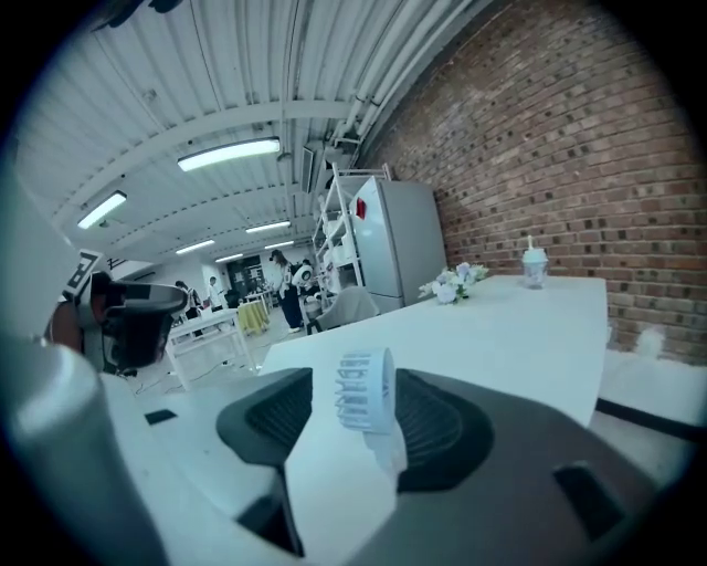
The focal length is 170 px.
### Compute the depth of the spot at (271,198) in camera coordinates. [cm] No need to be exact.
approximately 332 cm

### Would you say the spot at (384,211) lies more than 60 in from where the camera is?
no

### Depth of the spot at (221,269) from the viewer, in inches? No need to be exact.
approximately 184 in

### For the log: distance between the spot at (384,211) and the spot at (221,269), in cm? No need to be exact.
approximately 588 cm

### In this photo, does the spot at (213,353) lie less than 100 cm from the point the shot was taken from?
no

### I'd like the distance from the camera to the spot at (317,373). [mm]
approximately 342 mm

